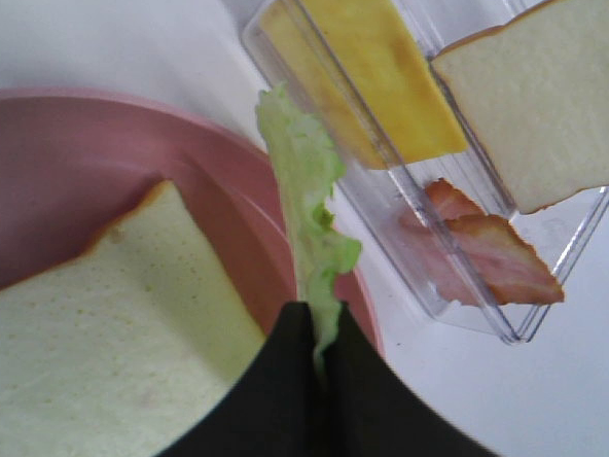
The distance between the camera and the bread located at (108, 341) comes out to 16.1 cm.
Depth comparison of point (261, 207) and point (215, 441): the farther is point (261, 207).
The distance between the lens and point (444, 299) is 24.9 cm.
Looking at point (475, 85) and point (236, 155), the camera sits closer to point (236, 155).
Between point (259, 231) and point (484, 362), the one that comes first in depth is point (259, 231).
A string stretched from the bread located at (108, 341) to point (215, 441) would measure 10.6 cm.
The real-world distance between point (444, 299) and point (484, 362) is approximately 6.3 cm.
